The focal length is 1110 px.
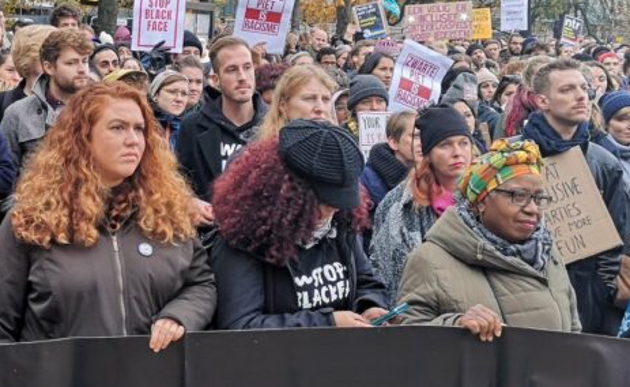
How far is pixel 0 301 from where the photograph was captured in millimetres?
3446

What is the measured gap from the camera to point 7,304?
3.44m

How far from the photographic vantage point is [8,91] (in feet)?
24.1

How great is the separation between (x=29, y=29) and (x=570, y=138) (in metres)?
3.43

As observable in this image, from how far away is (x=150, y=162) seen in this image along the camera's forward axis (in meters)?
3.66

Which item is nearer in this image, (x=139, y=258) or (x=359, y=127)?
(x=139, y=258)

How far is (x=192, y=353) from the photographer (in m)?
3.14

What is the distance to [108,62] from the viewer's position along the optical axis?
8.58m

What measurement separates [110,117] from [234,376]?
99cm

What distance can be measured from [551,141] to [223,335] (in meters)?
3.40

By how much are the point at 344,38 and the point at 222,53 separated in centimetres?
1972

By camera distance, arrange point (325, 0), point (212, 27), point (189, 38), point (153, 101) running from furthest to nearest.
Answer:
point (325, 0) > point (212, 27) > point (189, 38) > point (153, 101)

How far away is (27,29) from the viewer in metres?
7.12

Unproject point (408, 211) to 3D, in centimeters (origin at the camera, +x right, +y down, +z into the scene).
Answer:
(43, 9, 526)

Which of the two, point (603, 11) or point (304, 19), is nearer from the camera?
point (304, 19)

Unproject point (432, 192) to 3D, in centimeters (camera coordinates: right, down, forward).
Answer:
(53, 0, 525)

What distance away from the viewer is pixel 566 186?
603cm

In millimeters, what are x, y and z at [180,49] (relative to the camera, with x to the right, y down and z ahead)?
(-1199, -1277, 9894)

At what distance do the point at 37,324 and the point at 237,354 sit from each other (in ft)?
2.37

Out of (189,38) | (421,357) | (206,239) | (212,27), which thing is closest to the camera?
(421,357)

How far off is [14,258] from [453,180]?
2397 mm

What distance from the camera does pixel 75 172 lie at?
3525mm

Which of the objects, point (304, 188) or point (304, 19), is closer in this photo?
point (304, 188)
